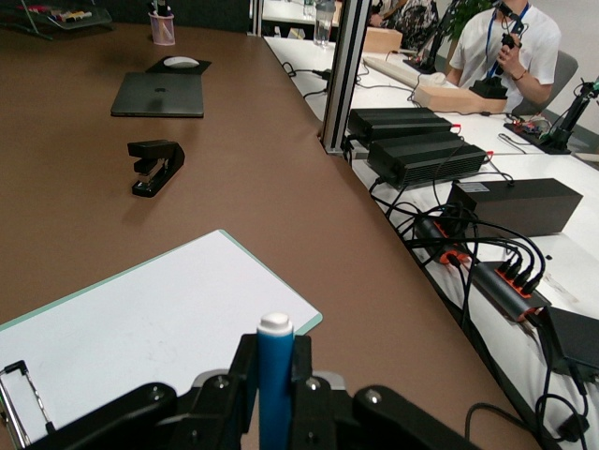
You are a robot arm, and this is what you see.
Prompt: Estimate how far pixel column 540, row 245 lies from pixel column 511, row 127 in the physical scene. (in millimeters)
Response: Around 638 millimeters.

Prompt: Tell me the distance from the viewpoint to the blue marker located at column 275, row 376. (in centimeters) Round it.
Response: 14 centimeters or so.

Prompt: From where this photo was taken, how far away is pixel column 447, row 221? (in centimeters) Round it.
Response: Close to 59 centimeters.

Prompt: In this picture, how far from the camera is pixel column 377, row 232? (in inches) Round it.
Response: Depth: 24 inches.

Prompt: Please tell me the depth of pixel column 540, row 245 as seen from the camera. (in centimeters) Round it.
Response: Close to 65 centimeters.

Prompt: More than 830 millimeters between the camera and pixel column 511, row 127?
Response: Yes.

